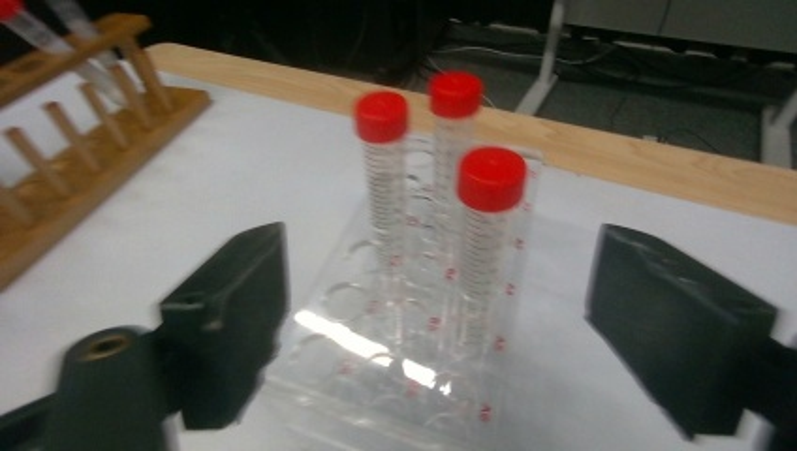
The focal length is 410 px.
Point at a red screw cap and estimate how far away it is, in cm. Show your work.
Pixel: (455, 87)
Endpoints: (431, 94), (482, 94)
Span in the image = 482 - 431 = 51 px
Physical span ≈ 1.9 cm
Depth = focal length × physical span / span in the image = 410 × 1.9 / 51 = 15.3 cm
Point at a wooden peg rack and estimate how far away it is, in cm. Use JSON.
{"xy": [53, 198], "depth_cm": 29.7}
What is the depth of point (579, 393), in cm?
19.9
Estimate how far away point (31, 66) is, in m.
0.298
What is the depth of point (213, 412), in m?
0.070
